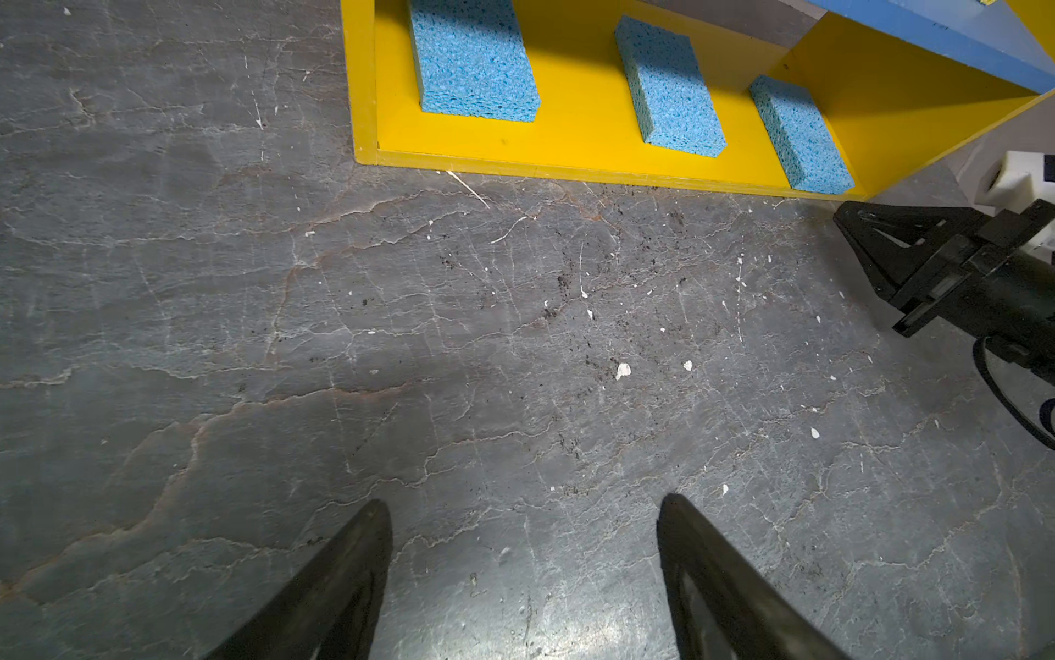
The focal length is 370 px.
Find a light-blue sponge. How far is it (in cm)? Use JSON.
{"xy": [815, 168], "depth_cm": 34.5}
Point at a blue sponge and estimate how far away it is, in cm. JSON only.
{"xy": [679, 122], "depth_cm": 29.1}
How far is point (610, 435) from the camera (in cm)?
21.0
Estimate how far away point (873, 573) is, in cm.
23.9
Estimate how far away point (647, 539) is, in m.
0.196
